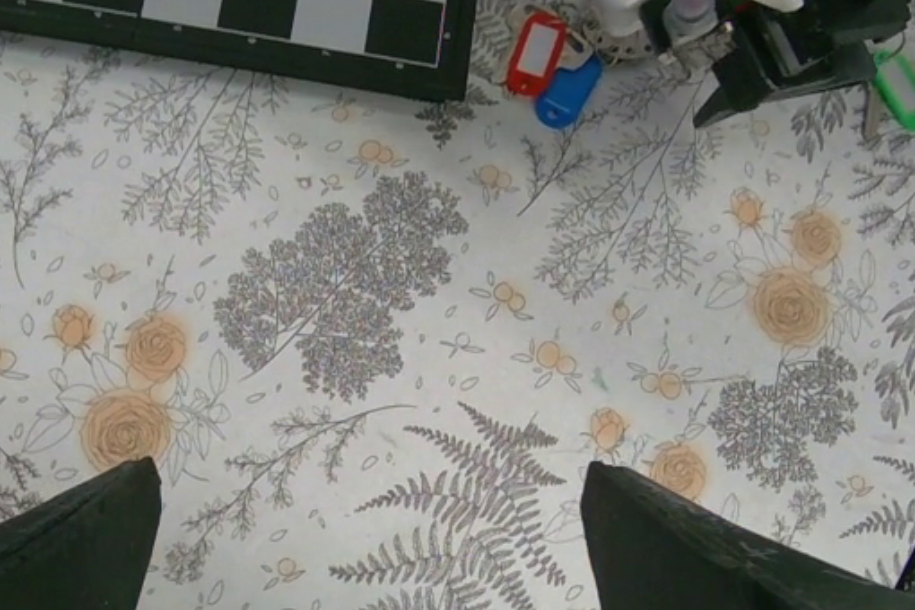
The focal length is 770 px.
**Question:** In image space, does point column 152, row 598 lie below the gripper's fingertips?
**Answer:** yes

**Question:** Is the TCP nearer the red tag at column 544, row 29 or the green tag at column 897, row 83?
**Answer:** the red tag

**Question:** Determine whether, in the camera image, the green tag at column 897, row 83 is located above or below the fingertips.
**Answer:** above

